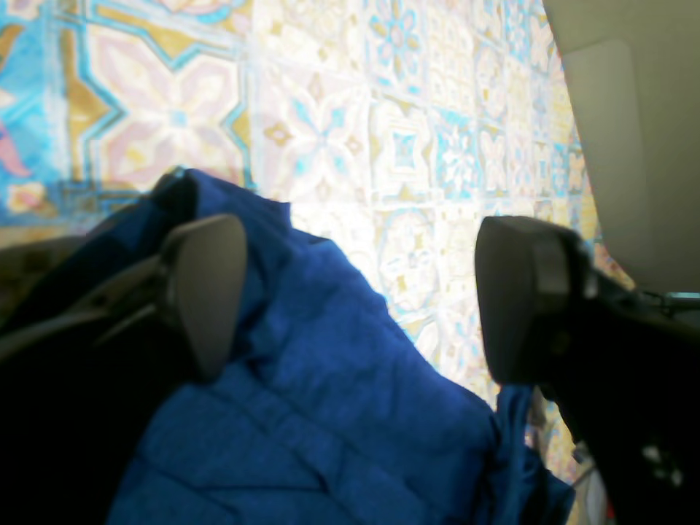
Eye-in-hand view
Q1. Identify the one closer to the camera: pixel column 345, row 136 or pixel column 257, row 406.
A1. Pixel column 257, row 406 is closest.

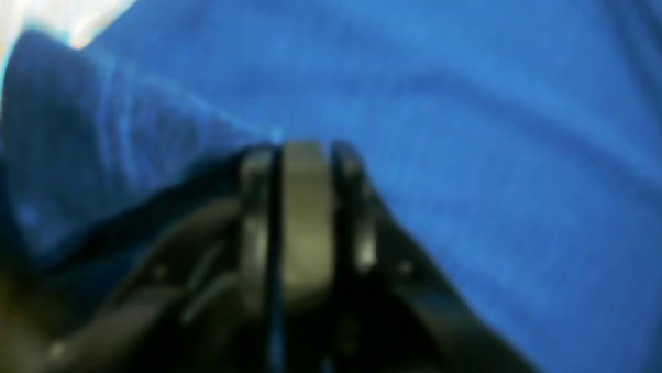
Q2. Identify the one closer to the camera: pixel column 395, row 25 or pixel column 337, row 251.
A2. Pixel column 337, row 251 is closest.

